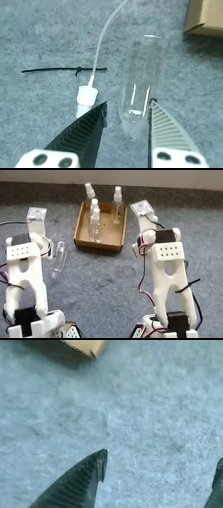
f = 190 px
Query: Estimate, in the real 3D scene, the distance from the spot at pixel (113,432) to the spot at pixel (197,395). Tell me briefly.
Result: Somewhere around 10.5 cm.
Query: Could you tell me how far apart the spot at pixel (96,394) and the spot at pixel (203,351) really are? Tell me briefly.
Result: Roughly 12.8 cm in a straight line.
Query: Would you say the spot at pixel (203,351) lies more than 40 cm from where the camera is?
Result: No
